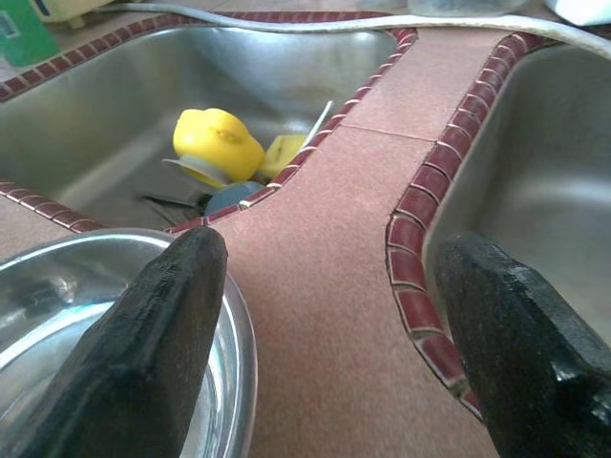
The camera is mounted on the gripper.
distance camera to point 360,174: 20.4 cm
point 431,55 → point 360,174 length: 15.2 cm
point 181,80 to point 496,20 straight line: 42.2 cm
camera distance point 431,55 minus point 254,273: 12.7 cm
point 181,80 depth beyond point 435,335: 42.3 cm
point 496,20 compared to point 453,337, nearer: point 453,337
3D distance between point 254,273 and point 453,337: 9.3 cm
